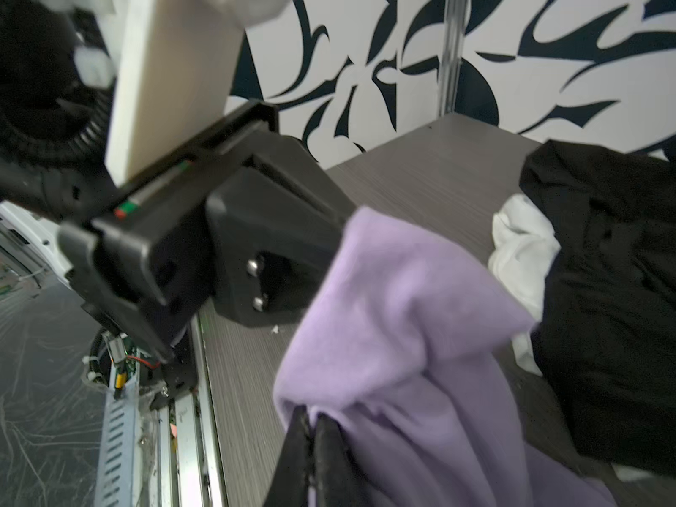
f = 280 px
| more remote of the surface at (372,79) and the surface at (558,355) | The surface at (372,79). |
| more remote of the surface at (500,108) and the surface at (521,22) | The surface at (500,108). |
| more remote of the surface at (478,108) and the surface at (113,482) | The surface at (478,108). |
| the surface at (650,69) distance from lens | 47.4 centimetres. |
